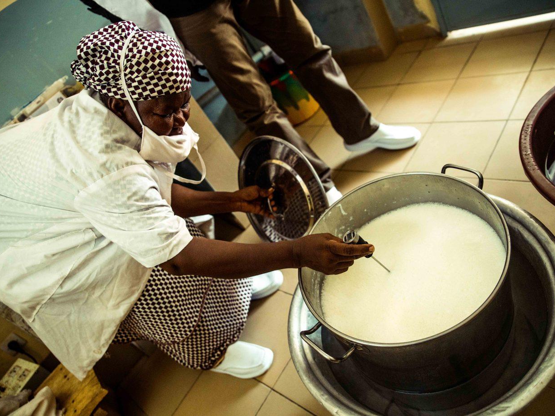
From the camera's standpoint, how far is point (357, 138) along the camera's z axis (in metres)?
2.13

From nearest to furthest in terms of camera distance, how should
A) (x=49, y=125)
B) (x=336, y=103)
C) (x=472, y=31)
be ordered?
(x=49, y=125)
(x=336, y=103)
(x=472, y=31)

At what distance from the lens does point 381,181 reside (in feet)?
3.88

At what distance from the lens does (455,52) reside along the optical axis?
2483mm

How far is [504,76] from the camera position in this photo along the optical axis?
2.11 meters

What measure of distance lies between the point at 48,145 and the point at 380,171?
1.51 meters

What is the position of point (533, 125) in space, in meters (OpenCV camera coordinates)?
(0.68, -0.22, 1.09)

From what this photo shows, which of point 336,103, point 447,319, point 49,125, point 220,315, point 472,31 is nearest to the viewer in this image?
point 447,319

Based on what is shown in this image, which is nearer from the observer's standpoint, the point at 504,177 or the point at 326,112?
the point at 504,177

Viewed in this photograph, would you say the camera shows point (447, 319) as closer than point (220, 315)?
Yes

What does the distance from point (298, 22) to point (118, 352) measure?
169 centimetres

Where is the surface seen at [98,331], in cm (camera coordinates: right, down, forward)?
(-58, 40, 134)

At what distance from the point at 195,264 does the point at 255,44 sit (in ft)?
7.36

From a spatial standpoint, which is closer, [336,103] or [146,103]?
[146,103]

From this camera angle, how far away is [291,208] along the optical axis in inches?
62.4

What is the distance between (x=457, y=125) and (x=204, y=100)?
1.51m

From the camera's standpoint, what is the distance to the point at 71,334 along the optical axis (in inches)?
51.9

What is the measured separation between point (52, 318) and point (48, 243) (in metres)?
0.27

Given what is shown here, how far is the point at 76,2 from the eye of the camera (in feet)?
5.66

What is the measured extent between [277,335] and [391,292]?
2.57 feet

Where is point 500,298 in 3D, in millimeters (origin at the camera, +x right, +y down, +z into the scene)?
(474, 193, 877)

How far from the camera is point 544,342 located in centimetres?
87

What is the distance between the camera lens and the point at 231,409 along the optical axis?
5.14 feet
